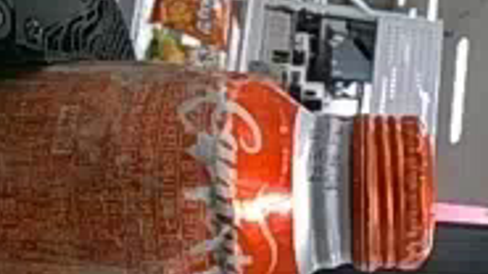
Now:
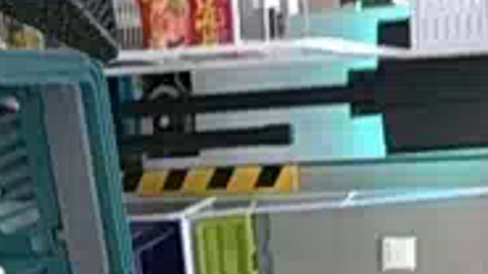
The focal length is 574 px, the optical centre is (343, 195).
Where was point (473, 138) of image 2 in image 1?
out of view
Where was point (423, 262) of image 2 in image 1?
out of view
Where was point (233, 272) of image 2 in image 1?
out of view
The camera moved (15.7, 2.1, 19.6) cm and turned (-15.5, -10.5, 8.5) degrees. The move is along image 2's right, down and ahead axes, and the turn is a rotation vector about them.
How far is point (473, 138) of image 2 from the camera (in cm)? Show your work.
In image 1: out of view, so can't triangulate
Estimated depth ≈ 143.7 cm
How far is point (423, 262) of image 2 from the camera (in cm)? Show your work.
In image 1: out of view, so can't triangulate
Estimated depth ≈ 220.5 cm
